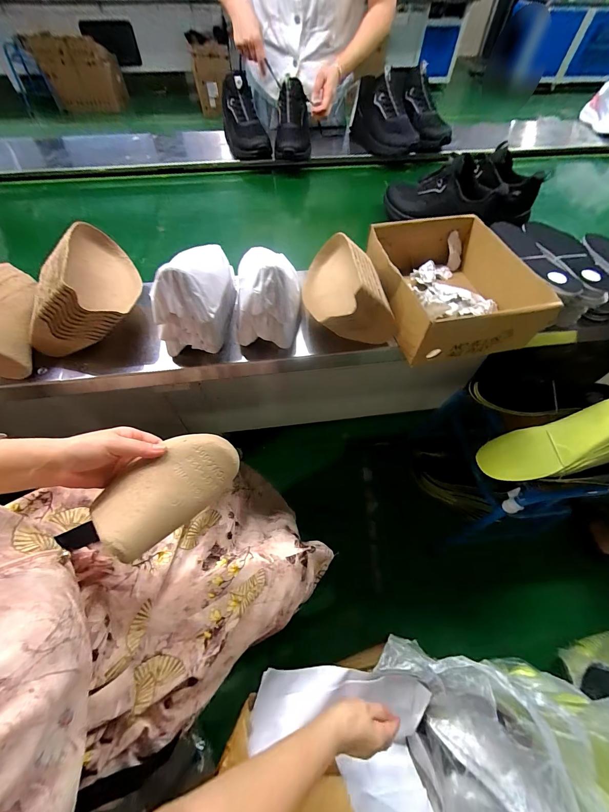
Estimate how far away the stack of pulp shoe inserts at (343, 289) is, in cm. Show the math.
Endpoints: (343, 233), (343, 338)
True size ≈ 17.9 cm
Apparent size = 338 - 233 = 105 px
Focal length ≈ 310 px
Distance from the camera = focal length * true size / apparent size = 310 * 17.9 / 105 = 52.8 cm
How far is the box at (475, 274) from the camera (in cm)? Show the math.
Endpoints: (384, 292), (556, 293)
True size ≈ 30.6 cm
Apparent size = sqrt((556 - 384)^2 + (293 - 292)^2) = 172 px
Distance from the camera = focal length * true size / apparent size = 310 * 30.6 / 172 = 55.2 cm
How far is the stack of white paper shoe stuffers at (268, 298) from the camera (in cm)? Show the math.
Endpoints: (268, 248), (266, 342)
True size ≈ 13.7 cm
Apparent size = sqrt((268 - 266)^2 + (342 - 248)^2) = 94 px
Distance from the camera = focal length * true size / apparent size = 310 * 13.7 / 94 = 45.2 cm
